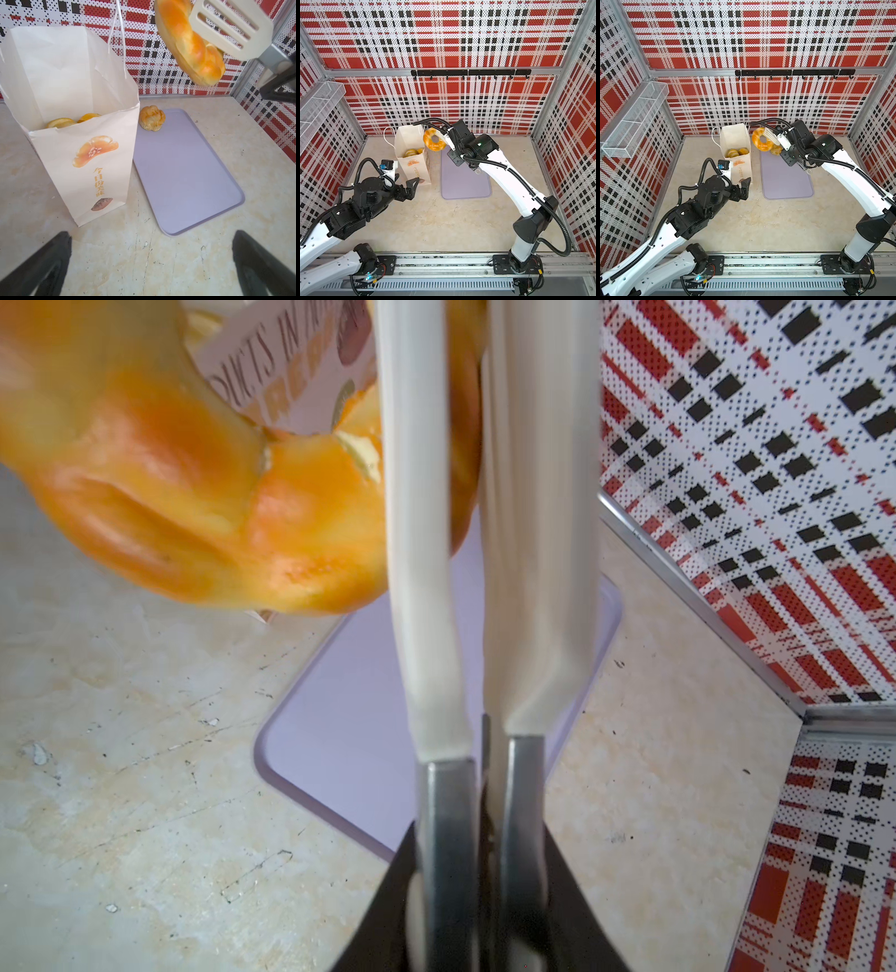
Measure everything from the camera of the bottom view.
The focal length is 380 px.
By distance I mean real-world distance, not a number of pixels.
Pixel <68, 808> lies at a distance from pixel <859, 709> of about 36 inches.
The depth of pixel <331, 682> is 15 inches.
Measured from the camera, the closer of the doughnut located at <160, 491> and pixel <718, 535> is the doughnut located at <160, 491>.
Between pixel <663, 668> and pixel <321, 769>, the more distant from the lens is pixel <663, 668>.
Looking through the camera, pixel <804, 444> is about 14 inches away.
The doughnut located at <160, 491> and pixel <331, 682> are 12 inches apart.
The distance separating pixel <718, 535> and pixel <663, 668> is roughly 7 inches.
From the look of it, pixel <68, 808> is 13 inches from the camera.
